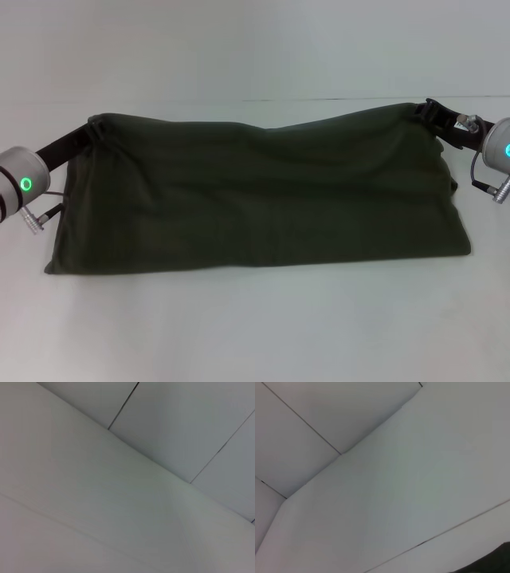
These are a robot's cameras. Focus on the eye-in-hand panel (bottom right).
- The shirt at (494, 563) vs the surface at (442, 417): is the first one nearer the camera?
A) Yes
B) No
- A
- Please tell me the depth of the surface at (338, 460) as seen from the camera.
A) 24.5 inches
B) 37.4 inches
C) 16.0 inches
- B
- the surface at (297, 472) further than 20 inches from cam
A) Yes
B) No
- A
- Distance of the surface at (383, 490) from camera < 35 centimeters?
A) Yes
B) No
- B
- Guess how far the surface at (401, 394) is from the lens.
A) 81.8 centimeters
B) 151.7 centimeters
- A
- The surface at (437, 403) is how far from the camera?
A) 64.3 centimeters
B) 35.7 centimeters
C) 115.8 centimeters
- A
